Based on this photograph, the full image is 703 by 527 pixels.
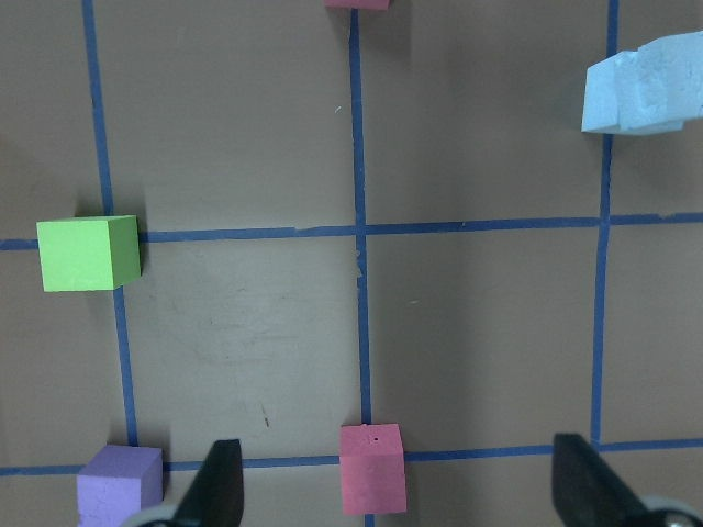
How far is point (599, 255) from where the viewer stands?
50.9 cm

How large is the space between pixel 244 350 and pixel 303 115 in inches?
9.39

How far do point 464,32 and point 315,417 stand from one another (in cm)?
40.4

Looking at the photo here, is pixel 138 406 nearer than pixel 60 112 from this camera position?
No

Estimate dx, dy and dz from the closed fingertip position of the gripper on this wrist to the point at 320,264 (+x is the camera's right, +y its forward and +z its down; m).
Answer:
(-0.046, 0.343, -0.059)

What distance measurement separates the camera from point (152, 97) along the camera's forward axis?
475mm

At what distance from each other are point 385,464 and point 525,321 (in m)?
0.199

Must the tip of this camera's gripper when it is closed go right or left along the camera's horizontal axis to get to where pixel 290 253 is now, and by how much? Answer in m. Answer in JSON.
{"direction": "left", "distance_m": 0.075}

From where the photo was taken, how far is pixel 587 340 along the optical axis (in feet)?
1.711

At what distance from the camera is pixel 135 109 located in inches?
18.75

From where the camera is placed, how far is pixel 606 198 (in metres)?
0.500

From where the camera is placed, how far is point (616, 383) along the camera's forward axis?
52.9 centimetres

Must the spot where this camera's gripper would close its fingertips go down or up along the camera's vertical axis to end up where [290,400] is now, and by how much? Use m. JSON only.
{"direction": "down", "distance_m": 0.081}

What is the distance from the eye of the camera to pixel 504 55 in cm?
47.8

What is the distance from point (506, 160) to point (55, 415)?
520 millimetres

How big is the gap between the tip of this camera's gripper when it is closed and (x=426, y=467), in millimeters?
413

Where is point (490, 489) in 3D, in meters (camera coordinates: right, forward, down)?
(0.145, 0.543, 0.239)

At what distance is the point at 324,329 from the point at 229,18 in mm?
307

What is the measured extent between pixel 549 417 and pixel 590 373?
6.2 centimetres

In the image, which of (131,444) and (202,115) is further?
(131,444)

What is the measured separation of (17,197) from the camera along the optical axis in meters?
0.485

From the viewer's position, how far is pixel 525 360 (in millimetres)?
523

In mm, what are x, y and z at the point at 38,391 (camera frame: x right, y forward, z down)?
(-319, 514, 128)

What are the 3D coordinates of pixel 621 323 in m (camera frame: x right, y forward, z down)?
(0.272, 0.520, 0.059)
